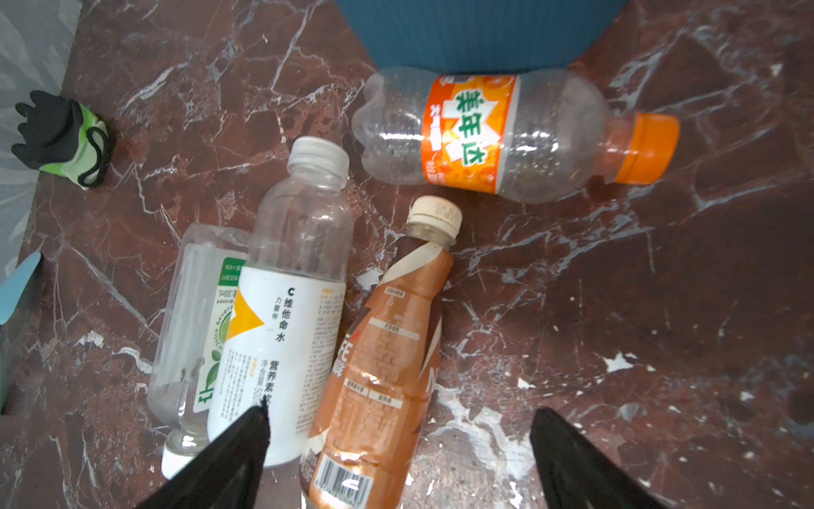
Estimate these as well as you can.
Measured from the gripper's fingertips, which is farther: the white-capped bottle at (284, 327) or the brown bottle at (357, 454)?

The white-capped bottle

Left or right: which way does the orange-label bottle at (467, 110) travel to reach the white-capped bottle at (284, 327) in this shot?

Left

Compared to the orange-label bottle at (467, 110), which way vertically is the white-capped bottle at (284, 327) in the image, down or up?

Down

